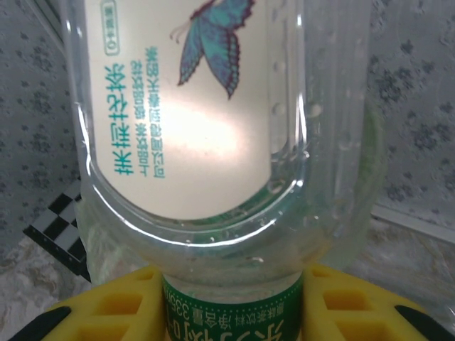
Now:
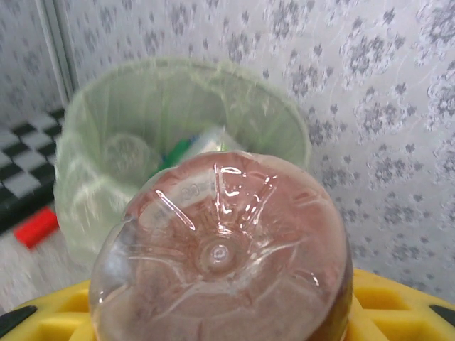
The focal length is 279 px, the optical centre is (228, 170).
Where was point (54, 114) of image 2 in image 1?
hidden
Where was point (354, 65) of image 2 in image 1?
out of view
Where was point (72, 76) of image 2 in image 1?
hidden
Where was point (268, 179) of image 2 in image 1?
moved
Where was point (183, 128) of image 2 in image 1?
hidden
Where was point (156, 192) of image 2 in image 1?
moved
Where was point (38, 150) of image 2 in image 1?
hidden
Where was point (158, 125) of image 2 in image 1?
hidden
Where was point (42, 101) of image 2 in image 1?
hidden
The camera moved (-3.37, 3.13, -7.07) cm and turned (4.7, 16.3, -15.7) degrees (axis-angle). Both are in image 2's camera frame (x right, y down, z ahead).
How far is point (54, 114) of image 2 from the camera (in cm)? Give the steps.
In image 1: hidden, so can't triangulate
Depth: about 60.4 cm
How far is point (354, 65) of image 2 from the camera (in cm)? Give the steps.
In image 1: out of view, so can't triangulate
Depth: about 35.9 cm
